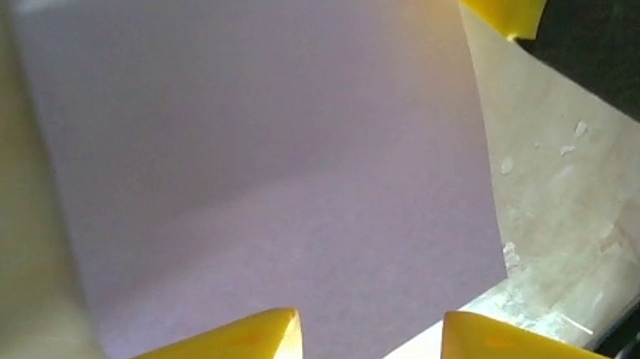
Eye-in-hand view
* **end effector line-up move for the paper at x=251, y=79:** 23 millimetres to the left, 34 millimetres up
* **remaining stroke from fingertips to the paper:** 32 millimetres
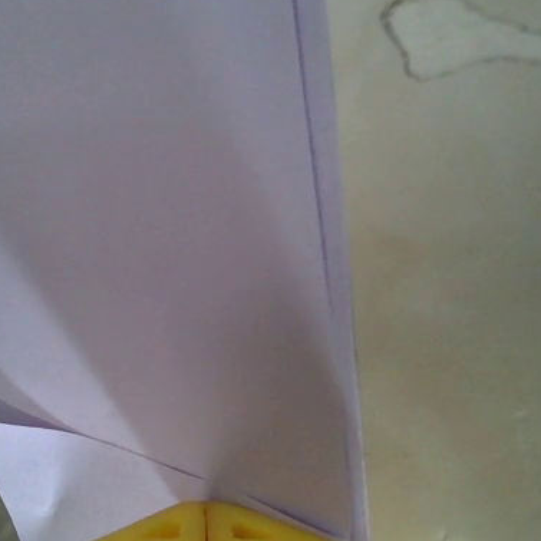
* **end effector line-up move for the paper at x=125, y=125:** 11 millimetres to the left, 62 millimetres up
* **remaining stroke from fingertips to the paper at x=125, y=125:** 15 millimetres
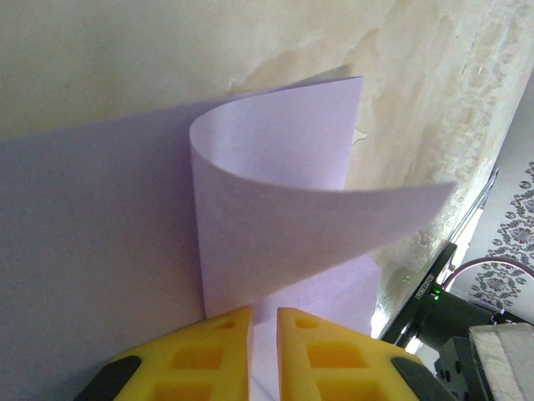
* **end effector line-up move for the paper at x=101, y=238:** 27 millimetres to the left, 43 millimetres up
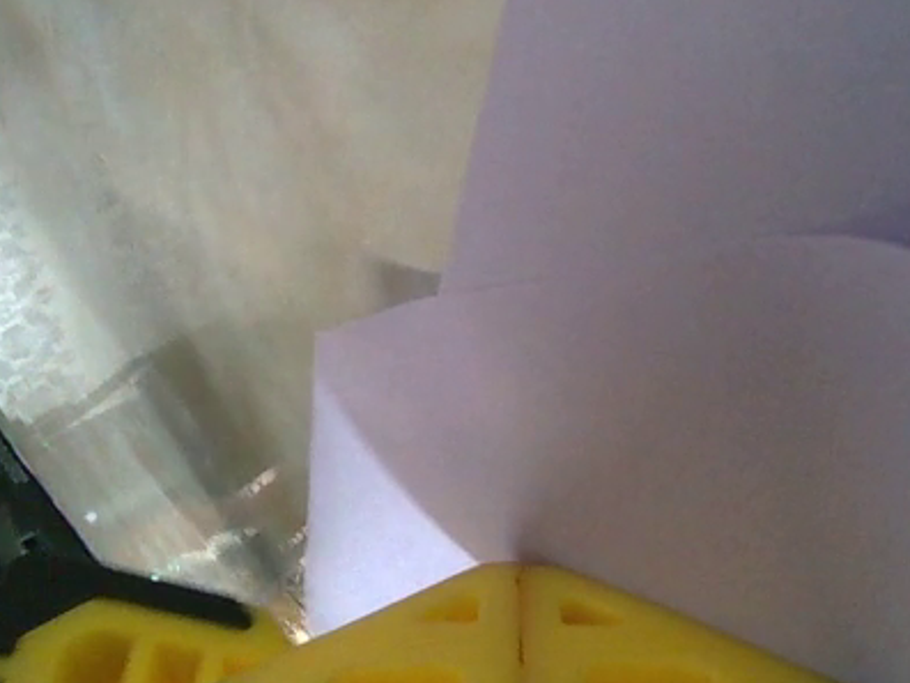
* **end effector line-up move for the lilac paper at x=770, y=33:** 13 millimetres to the right, 63 millimetres up
